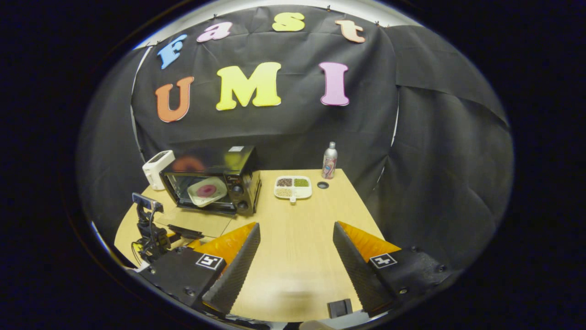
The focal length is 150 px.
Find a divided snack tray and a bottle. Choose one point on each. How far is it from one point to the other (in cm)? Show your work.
Divided snack tray: at (290, 190), depth ≈ 59.2 cm
Bottle: at (330, 155), depth ≈ 64.0 cm
Offset across the image ≈ 24.8 cm
Depth offset = 64.0 − 59.2 = 4.8 cm
Distance = √(offset across the image² + depth offset²) = √(24.8² + 4.8²) = 25.3 cm
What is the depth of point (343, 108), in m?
0.734
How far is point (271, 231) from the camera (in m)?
0.418
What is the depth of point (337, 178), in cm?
69.7
